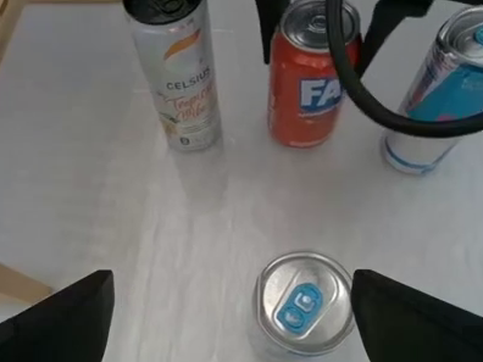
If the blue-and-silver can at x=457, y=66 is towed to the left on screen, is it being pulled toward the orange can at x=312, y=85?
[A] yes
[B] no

A

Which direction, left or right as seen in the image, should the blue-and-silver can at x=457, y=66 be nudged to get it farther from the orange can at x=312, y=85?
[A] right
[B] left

A

